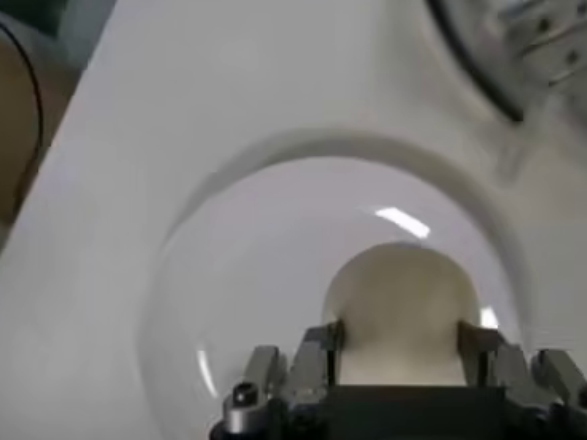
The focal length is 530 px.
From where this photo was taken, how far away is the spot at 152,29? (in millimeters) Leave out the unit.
442
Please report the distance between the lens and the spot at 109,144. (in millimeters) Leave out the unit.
452
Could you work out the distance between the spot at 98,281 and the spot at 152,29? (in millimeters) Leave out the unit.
208
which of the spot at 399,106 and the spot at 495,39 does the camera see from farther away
spot at 399,106
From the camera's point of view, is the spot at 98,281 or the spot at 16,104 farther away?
spot at 16,104
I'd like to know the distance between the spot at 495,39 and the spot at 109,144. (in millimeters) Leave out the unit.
314
